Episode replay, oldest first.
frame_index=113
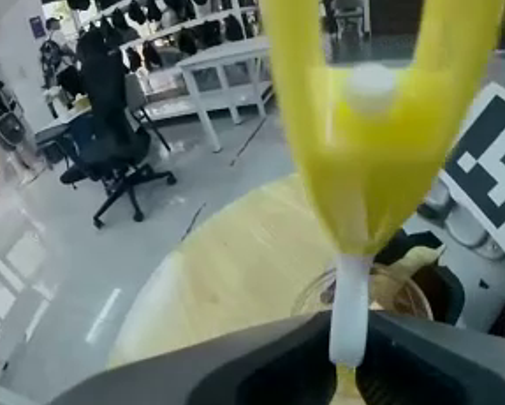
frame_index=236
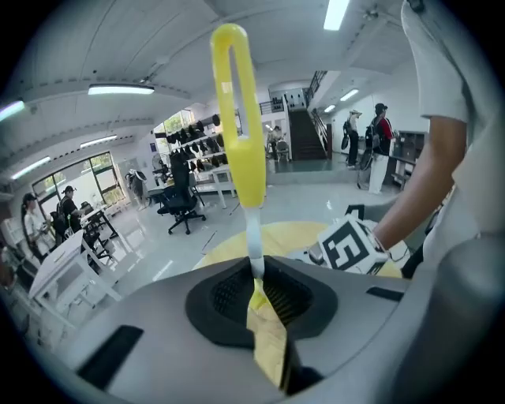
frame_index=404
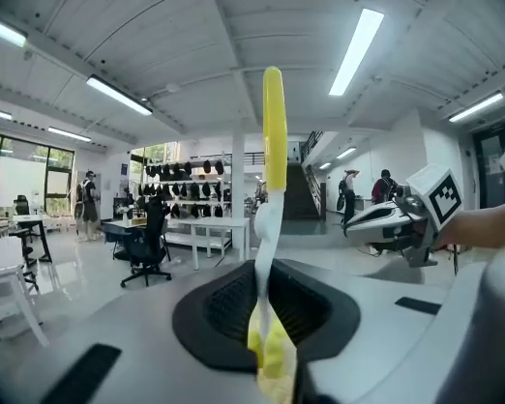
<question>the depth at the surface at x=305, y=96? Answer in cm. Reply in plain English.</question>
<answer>About 207.9cm from the camera.</answer>
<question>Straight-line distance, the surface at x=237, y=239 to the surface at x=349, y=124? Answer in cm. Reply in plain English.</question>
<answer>Somewhere around 348.6cm.</answer>
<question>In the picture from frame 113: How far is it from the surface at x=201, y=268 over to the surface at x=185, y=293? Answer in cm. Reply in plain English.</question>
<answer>About 3.6cm apart.</answer>
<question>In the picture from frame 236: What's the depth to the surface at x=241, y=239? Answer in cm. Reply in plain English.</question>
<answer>Somewhere near 39.9cm.</answer>
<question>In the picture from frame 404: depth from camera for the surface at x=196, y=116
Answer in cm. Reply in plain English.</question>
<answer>The camera is 281.9cm from the surface at x=196, y=116.</answer>
